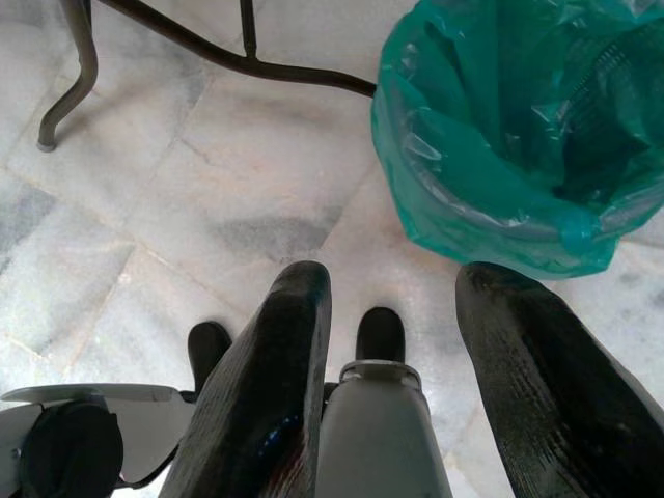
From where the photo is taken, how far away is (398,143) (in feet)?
1.250

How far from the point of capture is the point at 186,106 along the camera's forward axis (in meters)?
0.717

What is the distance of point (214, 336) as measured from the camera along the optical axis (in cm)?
63.8

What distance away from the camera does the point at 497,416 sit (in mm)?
79

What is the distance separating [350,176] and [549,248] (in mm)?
353

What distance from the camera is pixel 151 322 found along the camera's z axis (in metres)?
0.675

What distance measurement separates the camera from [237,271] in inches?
26.32

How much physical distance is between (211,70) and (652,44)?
2.033 feet

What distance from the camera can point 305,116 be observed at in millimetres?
687

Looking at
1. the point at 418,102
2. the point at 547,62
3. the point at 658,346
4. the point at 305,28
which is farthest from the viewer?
the point at 305,28

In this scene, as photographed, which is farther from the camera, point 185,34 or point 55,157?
point 55,157

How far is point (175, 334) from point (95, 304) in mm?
153

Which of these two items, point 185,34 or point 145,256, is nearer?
point 185,34

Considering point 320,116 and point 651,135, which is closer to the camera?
point 651,135

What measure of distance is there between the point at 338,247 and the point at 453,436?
0.324 m

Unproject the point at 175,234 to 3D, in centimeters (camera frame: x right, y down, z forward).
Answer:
(-26.2, -1.7, 69.0)

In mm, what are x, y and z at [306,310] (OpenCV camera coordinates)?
(-4, 11, 69)

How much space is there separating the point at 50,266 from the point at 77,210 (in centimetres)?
10.6

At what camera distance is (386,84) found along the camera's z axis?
0.384m

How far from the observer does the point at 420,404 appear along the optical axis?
30.6cm

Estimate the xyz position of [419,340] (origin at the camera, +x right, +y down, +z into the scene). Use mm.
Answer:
(129, 143, 621)

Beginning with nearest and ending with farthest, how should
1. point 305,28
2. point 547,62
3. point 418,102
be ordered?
point 418,102 → point 547,62 → point 305,28

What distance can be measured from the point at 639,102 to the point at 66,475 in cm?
58.2
